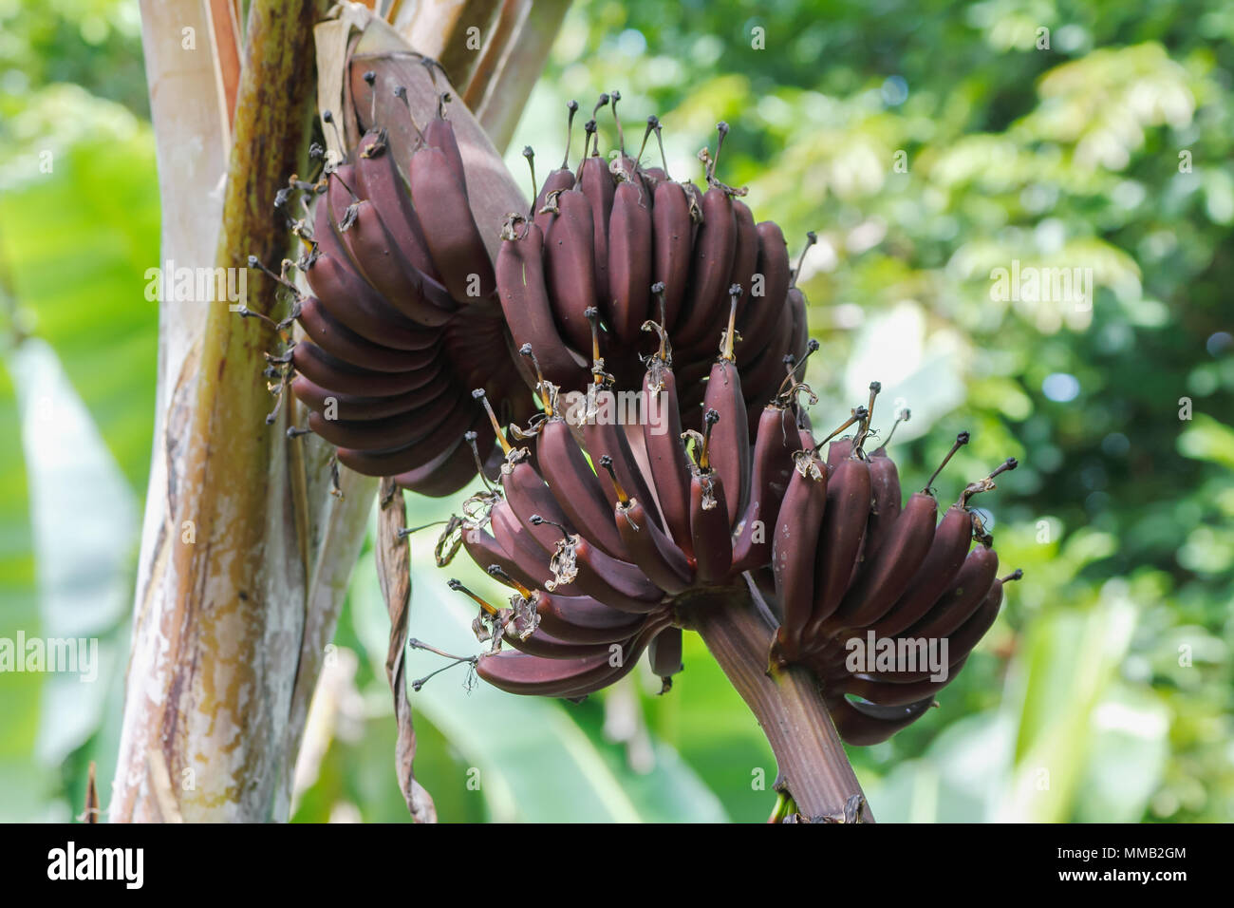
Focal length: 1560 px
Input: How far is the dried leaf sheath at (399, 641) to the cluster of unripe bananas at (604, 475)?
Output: around 0.243 m
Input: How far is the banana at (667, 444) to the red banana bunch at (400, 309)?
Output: around 0.218 m
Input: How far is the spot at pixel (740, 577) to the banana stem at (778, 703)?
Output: around 0.078 m
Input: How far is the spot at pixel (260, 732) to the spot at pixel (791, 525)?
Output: around 0.575 m
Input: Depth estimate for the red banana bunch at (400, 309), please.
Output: around 1.024 m
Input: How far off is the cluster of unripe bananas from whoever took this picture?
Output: around 0.939 m
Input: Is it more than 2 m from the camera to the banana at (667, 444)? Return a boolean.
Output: false
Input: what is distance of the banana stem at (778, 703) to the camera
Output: around 0.930 m
